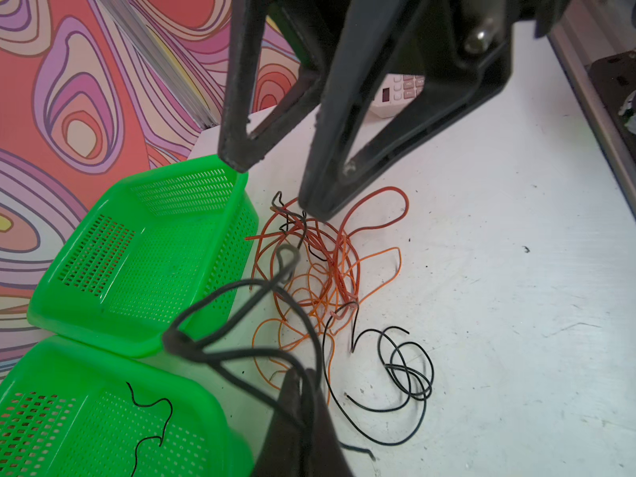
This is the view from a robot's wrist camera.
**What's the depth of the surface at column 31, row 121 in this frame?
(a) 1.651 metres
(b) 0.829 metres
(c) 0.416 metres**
(c)

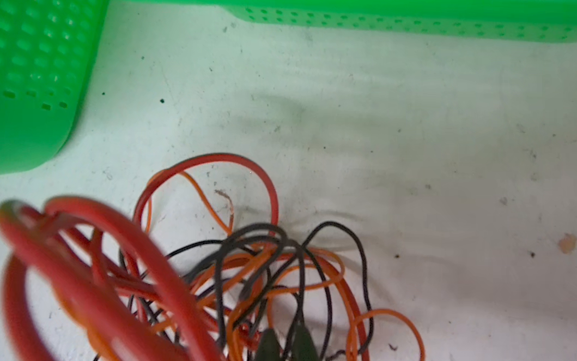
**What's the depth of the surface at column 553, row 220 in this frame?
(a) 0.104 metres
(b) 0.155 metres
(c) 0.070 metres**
(b)

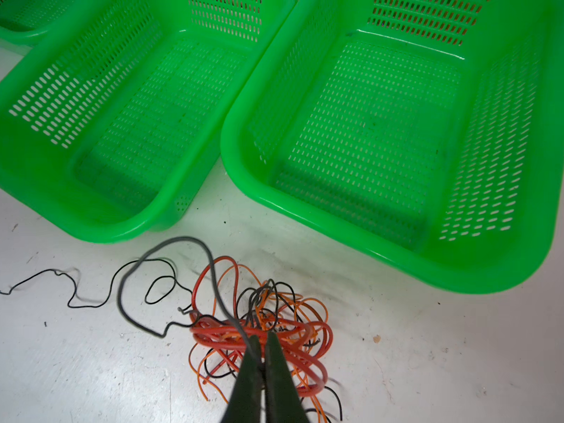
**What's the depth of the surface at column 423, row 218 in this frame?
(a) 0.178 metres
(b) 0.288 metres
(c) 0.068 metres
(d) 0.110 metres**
(b)

